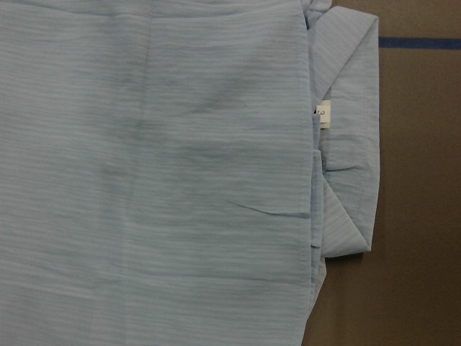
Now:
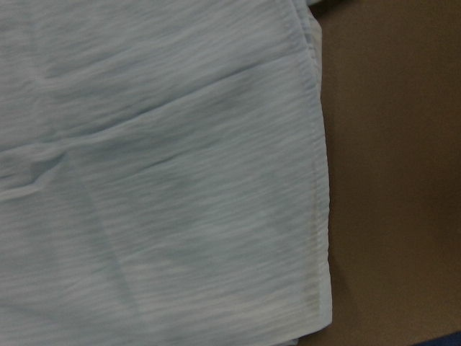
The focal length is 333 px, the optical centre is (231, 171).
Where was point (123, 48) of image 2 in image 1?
[187, 226]
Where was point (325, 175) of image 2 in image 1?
out of view
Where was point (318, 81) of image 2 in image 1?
[310, 309]
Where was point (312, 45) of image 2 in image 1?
[315, 282]
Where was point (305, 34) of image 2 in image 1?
[313, 272]
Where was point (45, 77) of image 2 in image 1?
[128, 222]
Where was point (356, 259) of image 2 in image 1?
out of view
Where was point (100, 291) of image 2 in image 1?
out of view
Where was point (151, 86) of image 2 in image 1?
[196, 261]
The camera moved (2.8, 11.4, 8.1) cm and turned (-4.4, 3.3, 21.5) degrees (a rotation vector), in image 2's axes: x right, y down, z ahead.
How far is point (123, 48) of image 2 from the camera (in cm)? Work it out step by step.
Same point in image 1: (187, 226)
Lens distortion: small
With the camera's turn undone = (187, 226) rotated by (4.4, -3.3, -21.5) degrees = (187, 217)
Shift in y = 217 − 48 = 169 px
Pixels from centre = 217 − 171 = 46 px
Depth = (focal length × move down − pixels from centre × move ahead) / shift = (333 × 11.4 − 46 × 8.1) / 169 = (3796.2 − 372.6) / 169 = 3423.6 / 169 = 20.3 cm
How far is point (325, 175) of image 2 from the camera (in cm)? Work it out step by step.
Same point in image 1: out of view, so can't triangulate
Depth ≈ 19.1 cm
